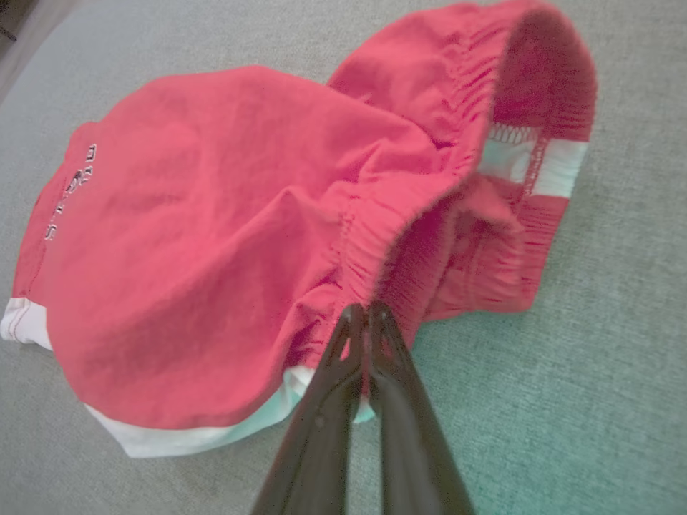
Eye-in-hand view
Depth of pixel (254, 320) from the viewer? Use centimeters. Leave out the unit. 13.0
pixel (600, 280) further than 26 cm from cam No
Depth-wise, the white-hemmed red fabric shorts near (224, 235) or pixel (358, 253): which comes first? pixel (358, 253)
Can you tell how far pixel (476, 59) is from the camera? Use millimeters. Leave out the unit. 96
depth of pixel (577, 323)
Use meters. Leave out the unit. 0.118
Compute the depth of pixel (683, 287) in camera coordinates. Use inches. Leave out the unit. 4.3
